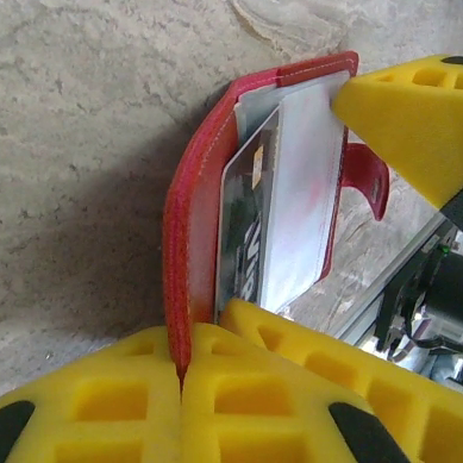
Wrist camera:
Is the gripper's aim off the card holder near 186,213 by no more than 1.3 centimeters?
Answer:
no
